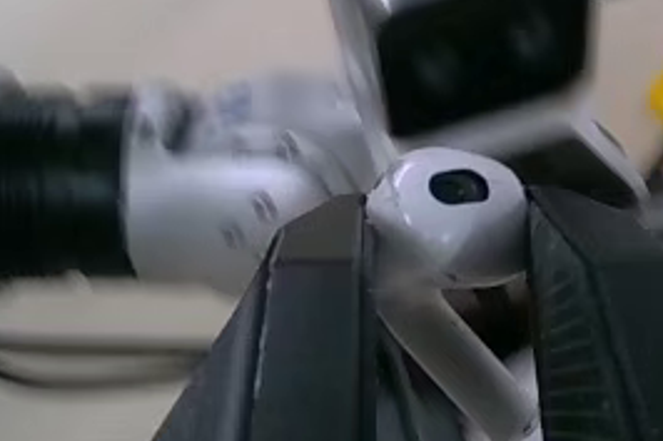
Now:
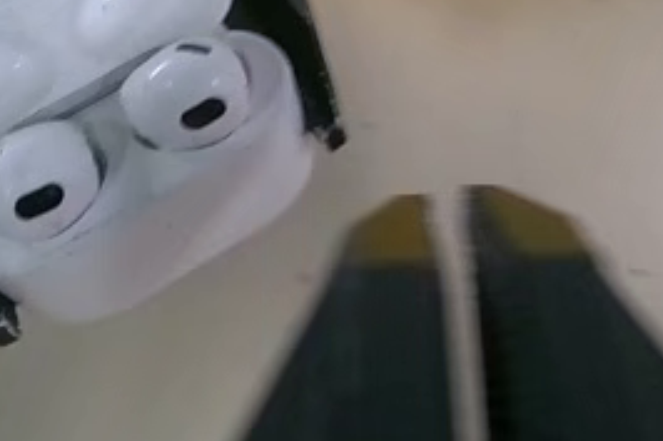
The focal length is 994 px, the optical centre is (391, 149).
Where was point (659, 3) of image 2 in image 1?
out of view
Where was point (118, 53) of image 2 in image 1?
out of view
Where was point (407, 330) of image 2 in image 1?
on the gripper
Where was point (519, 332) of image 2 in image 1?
on the gripper
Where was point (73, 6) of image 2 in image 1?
out of view
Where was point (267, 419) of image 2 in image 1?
on the gripper
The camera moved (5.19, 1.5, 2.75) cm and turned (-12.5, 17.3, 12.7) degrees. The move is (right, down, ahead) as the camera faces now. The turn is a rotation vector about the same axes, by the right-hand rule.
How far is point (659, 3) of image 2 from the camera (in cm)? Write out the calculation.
Same point in image 1: out of view, so can't triangulate
Depth by eye ≈ 35.0 cm
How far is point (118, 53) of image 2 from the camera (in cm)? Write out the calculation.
Same point in image 1: out of view, so can't triangulate
Depth by eye ≈ 14.4 cm
